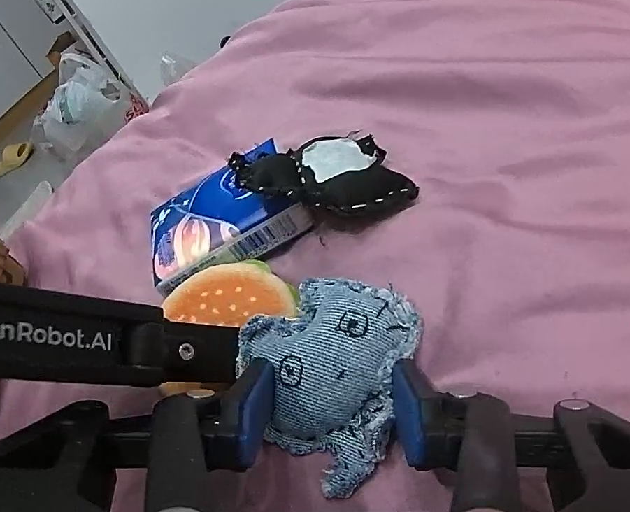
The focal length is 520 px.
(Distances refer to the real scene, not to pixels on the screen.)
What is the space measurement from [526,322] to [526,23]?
16.9 cm

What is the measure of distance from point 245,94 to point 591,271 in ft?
0.760

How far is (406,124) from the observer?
229 mm

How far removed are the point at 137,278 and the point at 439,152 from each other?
15.8cm

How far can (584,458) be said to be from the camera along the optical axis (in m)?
0.068

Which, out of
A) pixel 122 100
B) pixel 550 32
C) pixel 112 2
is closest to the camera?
pixel 550 32

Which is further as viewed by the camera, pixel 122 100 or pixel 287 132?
pixel 122 100

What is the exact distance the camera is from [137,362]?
0.116 metres

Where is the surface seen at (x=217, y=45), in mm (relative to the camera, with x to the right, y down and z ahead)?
(-260, -552, 1280)

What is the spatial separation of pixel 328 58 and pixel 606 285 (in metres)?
0.211

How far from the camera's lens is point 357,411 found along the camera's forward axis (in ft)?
0.449

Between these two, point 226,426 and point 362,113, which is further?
point 362,113

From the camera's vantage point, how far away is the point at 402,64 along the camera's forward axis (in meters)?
0.252

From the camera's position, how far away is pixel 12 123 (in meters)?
2.090

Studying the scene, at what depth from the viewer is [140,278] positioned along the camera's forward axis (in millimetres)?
253

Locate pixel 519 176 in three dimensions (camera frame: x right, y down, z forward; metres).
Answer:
(0.076, -0.030, 0.183)

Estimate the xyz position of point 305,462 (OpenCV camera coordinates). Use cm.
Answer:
(-0.3, 6.0, 14.4)

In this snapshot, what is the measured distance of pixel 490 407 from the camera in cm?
9.2

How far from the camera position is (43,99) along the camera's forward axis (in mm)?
2090

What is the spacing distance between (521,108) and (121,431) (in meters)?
0.194

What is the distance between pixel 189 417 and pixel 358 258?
0.378ft

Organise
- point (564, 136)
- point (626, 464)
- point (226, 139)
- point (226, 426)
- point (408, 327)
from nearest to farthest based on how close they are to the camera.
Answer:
point (626, 464) < point (226, 426) < point (408, 327) < point (564, 136) < point (226, 139)

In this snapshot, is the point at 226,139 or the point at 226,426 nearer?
the point at 226,426
